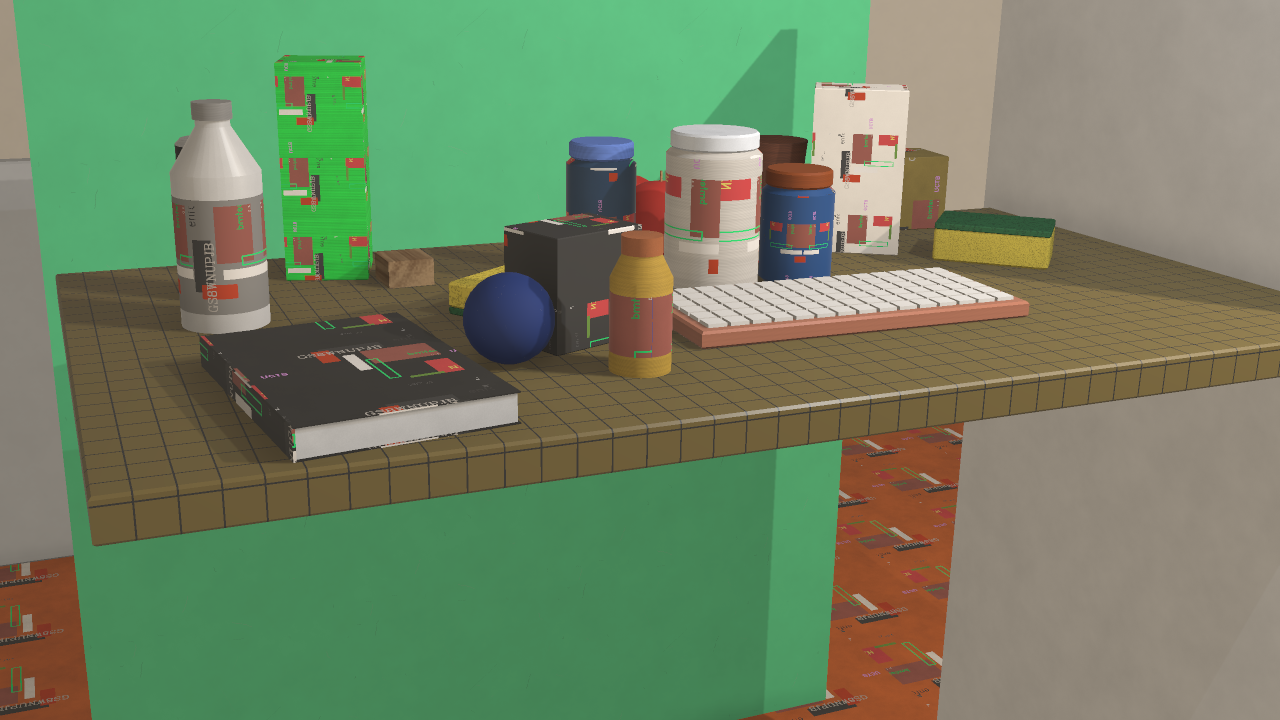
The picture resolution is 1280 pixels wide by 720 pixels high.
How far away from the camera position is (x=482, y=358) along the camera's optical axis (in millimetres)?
1025

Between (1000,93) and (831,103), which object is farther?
(1000,93)

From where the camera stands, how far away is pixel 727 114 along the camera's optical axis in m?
1.829

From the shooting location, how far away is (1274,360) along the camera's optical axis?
3.633ft

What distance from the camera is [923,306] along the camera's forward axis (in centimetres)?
113.4

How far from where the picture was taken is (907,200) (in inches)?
59.06

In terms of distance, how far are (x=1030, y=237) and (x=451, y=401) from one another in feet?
2.283

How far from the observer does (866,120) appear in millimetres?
1352

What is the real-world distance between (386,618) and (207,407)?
0.974 metres

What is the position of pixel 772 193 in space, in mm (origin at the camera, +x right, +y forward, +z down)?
(117, 1229, -147)

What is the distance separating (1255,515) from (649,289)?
70.9 cm

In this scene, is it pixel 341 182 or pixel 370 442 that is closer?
pixel 370 442

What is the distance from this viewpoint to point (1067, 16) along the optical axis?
149.3cm

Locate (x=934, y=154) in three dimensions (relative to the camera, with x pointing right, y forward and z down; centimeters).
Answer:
(32.0, 151.2, -22.4)

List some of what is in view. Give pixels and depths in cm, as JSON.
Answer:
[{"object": "bottle", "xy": [640, 308], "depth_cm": 97.1}, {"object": "block", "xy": [404, 268], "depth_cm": 122.1}]

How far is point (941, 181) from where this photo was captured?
1.506 m

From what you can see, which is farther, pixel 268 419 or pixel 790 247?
pixel 790 247

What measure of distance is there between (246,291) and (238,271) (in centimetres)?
1.8
